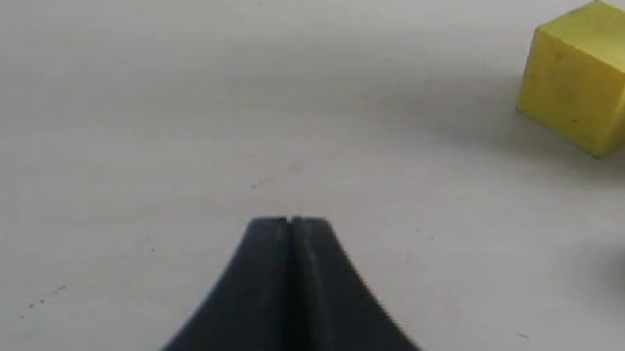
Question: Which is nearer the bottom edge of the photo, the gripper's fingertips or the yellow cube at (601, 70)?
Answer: the gripper's fingertips

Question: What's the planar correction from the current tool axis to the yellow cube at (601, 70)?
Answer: 167 millimetres to the right, 53 millimetres down

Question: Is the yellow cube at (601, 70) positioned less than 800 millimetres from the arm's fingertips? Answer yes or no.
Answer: yes

